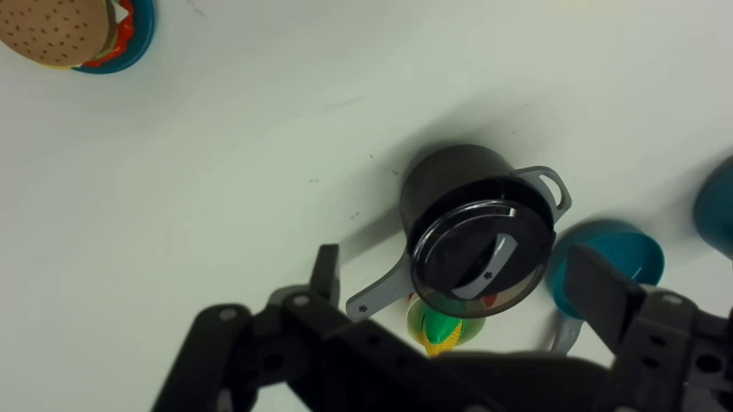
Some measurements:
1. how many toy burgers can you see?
there is one toy burger.
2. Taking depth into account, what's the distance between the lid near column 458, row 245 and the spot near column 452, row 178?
Approx. 0.05m.
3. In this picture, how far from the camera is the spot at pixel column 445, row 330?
Approx. 0.40m.
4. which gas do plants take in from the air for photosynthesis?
carbon dioxide
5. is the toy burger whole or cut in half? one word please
whole
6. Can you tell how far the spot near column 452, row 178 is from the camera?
Approx. 0.31m.
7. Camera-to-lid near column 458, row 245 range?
Approx. 0.31m.
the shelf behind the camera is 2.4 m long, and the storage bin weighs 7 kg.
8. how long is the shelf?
2.4 m
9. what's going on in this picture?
a black robot gripper is over a white surface with toy kitchen items on it, including a dark pot with a clear lid, teal dishes, a burger and some toy corn.
